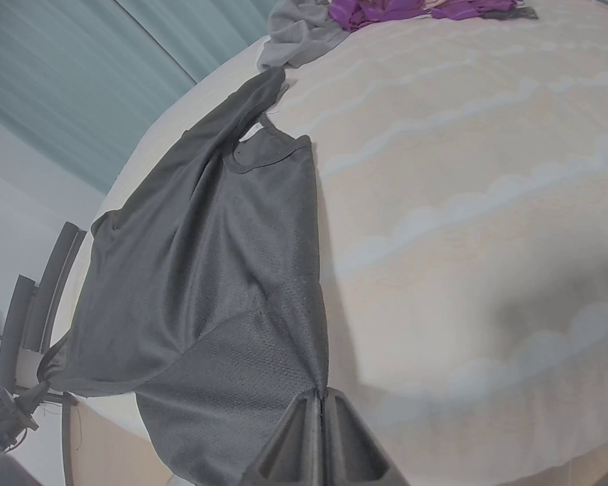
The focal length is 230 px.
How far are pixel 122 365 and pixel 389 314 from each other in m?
0.247

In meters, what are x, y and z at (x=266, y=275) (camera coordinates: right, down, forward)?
(-0.021, 0.018, 0.128)

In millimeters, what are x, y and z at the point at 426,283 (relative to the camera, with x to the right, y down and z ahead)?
(55, 17, 93)

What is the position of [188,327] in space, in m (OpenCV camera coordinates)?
(-0.081, 0.056, 0.142)

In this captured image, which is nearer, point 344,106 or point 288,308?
point 288,308

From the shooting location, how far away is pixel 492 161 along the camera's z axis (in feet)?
0.339

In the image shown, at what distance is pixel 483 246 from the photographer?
0.287 feet

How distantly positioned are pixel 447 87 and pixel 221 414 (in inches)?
10.93

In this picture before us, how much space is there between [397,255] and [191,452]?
0.543ft

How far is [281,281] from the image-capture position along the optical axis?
0.120 m

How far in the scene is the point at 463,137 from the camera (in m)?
0.120

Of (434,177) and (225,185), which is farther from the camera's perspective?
(225,185)

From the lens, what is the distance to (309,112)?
222 mm

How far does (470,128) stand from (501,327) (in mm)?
123

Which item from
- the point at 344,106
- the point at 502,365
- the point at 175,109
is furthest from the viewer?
the point at 175,109

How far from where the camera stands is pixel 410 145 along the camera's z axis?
0.137 meters

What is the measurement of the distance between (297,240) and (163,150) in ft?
1.885

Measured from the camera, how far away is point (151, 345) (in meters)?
0.158

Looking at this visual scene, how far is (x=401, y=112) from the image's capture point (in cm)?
15.8

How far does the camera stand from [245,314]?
0.122 m

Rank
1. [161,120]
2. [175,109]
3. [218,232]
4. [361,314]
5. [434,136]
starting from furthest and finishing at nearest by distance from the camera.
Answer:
[161,120] > [175,109] > [218,232] > [434,136] > [361,314]

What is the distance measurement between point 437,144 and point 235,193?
0.509ft
